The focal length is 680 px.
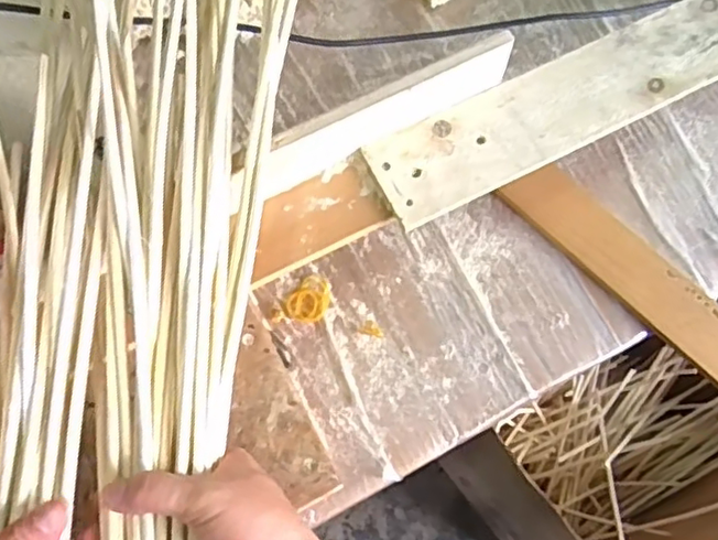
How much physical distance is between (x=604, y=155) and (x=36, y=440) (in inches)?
22.01

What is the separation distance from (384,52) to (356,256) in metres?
0.23

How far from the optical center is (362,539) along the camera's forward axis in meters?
1.26

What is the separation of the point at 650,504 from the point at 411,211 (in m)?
0.81

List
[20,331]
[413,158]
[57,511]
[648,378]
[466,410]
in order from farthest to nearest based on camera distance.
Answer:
[648,378]
[466,410]
[413,158]
[20,331]
[57,511]

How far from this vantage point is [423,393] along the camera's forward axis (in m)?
0.62

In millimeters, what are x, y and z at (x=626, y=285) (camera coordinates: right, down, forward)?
(245, 15, 614)

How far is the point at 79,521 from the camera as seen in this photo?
0.40 m

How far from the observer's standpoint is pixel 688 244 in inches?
25.79

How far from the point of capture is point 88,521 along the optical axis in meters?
0.40

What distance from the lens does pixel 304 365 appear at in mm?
625

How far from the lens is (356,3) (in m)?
0.75

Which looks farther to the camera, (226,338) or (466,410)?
(466,410)

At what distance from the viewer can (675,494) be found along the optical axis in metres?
1.04

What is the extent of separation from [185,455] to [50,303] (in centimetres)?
12.7

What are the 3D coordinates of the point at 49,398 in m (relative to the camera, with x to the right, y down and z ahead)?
(-0.185, 0.077, 0.408)

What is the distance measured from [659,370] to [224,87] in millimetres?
821

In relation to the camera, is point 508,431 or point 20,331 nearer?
point 20,331

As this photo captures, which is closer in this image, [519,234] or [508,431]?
[519,234]

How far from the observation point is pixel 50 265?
0.43 m

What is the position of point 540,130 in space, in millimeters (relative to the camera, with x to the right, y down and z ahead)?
(145, -111, 539)

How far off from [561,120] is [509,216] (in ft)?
0.47

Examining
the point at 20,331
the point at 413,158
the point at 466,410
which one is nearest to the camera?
the point at 20,331
